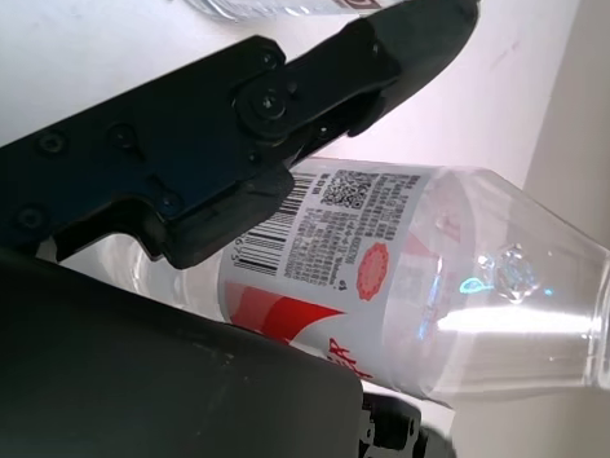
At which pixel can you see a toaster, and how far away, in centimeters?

no toaster in view

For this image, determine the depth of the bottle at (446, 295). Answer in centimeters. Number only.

10.2

